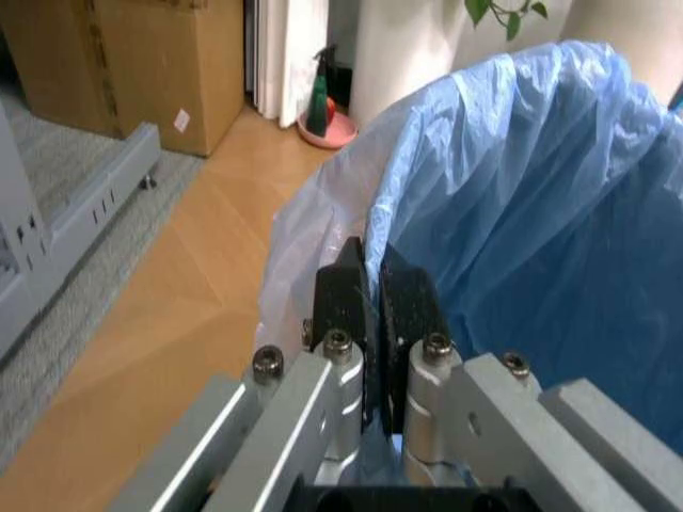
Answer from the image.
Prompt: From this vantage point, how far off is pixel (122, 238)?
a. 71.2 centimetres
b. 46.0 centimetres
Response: a.

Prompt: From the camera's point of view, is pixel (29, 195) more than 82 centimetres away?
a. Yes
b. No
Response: b.

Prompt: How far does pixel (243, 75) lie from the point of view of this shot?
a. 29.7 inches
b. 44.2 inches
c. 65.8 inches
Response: b.

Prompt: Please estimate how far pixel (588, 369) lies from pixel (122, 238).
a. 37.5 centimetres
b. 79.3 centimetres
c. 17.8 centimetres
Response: b.

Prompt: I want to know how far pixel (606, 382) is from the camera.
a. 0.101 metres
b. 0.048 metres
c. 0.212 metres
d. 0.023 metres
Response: c.

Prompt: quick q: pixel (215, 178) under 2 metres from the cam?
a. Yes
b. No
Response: a.

